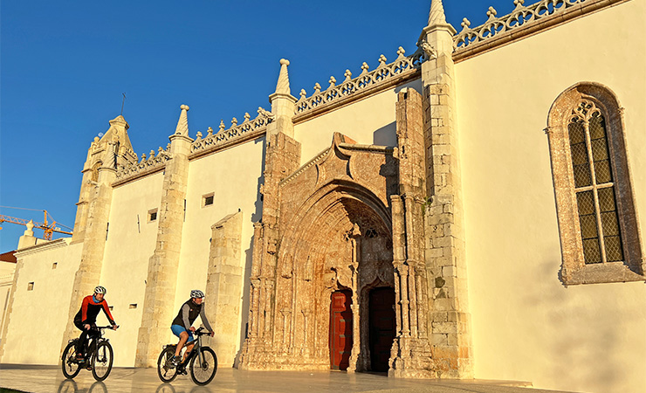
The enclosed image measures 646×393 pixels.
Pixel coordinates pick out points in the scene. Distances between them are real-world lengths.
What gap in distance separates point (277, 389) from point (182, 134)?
52.3 ft

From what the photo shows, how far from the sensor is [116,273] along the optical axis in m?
23.1

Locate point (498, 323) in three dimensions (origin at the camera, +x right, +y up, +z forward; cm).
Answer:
(411, -298, 1170)

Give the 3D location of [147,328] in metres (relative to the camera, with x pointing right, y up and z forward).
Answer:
(-6.76, -5.08, 19.16)

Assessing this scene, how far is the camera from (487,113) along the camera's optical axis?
43.2ft

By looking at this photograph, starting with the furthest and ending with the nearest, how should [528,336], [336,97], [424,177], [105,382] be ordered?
1. [336,97]
2. [424,177]
3. [528,336]
4. [105,382]

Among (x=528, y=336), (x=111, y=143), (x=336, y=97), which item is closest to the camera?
(x=528, y=336)

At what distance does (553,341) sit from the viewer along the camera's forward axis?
1080cm

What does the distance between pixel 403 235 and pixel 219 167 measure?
10266 mm

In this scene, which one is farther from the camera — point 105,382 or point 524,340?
point 524,340

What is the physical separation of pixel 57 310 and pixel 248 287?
43.8 ft

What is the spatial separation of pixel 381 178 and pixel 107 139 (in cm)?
2199

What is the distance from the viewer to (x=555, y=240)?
37.0 ft

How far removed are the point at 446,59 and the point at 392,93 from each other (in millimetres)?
2177

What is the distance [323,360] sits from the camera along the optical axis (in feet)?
49.7

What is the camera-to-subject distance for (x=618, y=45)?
11.4m

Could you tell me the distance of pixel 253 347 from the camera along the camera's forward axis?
14453 mm

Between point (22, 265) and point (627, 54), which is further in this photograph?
point (22, 265)

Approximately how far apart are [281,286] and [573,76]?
32.0 feet

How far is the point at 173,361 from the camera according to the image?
8.53m

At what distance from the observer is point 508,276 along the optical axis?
38.7 ft

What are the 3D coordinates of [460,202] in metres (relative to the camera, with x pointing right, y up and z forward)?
(3.57, -0.15, 12.94)
